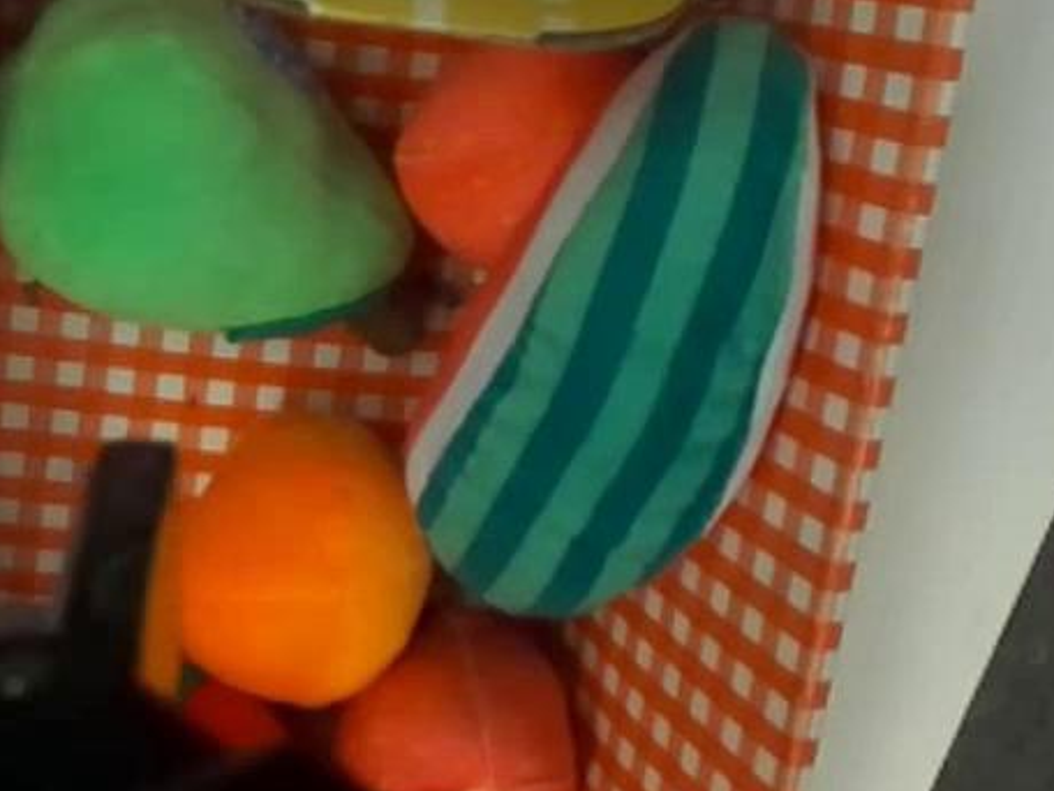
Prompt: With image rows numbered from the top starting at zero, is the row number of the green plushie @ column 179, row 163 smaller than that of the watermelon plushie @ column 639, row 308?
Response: yes

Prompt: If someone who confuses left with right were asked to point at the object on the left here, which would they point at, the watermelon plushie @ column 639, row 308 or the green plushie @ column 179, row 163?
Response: the watermelon plushie

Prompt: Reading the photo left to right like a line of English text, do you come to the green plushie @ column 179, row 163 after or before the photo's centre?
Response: before

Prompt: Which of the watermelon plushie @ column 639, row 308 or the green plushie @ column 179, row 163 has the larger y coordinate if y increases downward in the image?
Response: the watermelon plushie

